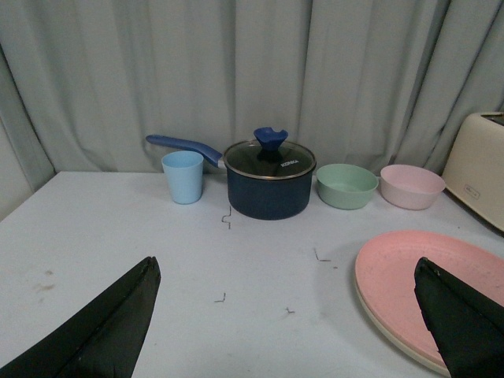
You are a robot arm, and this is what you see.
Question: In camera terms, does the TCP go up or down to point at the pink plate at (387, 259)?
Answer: down

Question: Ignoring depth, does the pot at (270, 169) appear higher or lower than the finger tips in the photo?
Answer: higher

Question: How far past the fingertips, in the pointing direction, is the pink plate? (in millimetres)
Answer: 271 millimetres

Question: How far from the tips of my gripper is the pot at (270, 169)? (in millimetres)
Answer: 433 millimetres

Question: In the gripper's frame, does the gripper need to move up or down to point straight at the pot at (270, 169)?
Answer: down

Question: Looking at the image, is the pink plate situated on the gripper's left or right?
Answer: right

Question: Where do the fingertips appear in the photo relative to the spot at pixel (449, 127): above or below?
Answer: below

